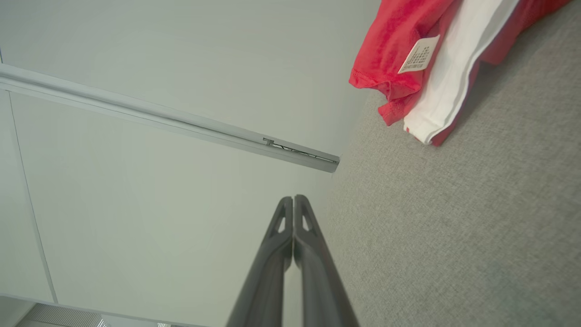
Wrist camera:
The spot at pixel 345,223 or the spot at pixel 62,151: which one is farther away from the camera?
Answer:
spot at pixel 62,151
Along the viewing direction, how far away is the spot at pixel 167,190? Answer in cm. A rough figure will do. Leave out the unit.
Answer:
78
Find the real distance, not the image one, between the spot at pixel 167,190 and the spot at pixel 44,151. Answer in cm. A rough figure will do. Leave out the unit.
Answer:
40
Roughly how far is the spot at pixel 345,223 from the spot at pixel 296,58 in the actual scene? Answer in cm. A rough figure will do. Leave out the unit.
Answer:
50
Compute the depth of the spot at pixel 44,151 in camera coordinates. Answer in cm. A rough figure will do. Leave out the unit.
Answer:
70
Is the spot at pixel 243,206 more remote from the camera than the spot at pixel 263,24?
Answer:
yes
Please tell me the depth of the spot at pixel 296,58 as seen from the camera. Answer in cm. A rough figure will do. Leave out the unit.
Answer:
61
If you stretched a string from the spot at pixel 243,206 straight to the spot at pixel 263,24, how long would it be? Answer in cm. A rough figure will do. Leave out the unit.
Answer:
56
